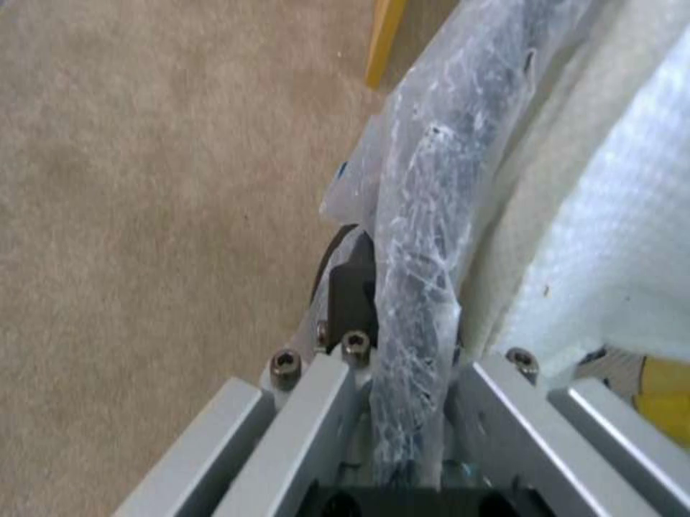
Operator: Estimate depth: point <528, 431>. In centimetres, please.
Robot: 7.3 cm
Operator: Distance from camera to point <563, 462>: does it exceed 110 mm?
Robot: no
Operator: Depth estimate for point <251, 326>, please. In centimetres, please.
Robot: 43.2 cm
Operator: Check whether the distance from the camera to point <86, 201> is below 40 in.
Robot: yes
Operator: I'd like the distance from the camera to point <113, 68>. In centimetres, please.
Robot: 51.2 cm
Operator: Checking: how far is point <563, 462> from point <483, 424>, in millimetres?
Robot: 23 mm
